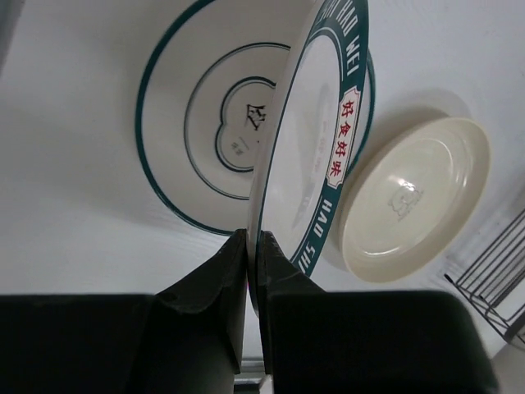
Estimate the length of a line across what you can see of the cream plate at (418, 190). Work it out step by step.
Actual size: about 19.3 cm
Edge pixels: (351, 269), (477, 124)
Apparent size = sqrt((477 - 351)^2 + (269 - 124)^2) = 192 px
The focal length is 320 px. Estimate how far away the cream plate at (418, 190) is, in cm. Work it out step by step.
Distance from the camera = focal length * actual size / apparent size = 320 * 19.3 / 192 = 32.2 cm
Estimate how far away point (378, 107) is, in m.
0.28
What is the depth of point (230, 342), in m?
0.07
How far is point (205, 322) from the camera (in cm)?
4.7
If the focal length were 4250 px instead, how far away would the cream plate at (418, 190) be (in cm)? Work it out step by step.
Distance from the camera = focal length * actual size / apparent size = 4250 * 19.3 / 192 = 427.2 cm
